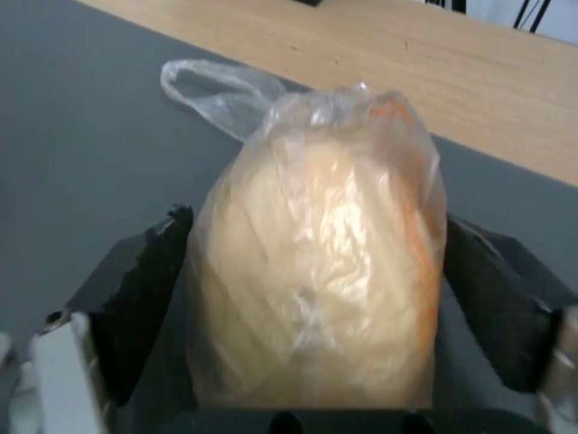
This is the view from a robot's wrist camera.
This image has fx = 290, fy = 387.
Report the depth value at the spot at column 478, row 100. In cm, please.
21 centimeters, roughly.

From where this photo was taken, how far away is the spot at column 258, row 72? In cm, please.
I'd say 19 centimeters.

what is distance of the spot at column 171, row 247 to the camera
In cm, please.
I'd estimate 11 centimeters.

